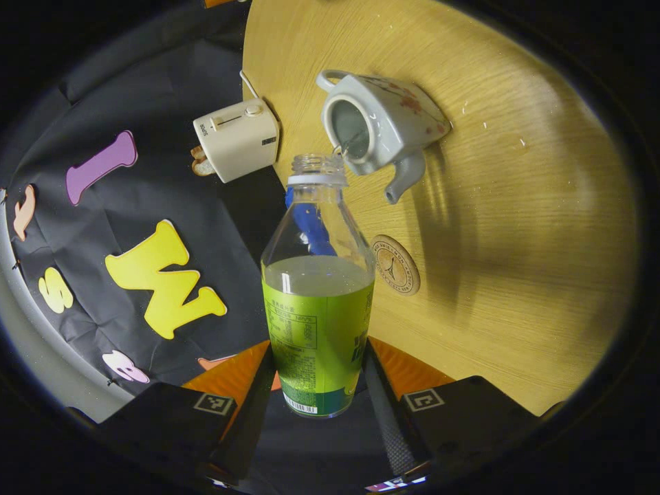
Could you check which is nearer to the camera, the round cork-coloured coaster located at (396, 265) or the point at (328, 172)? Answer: the point at (328, 172)
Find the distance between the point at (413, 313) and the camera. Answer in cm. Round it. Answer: approximately 37 centimeters
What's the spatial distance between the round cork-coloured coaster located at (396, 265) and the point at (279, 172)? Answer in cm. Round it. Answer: approximately 43 centimeters
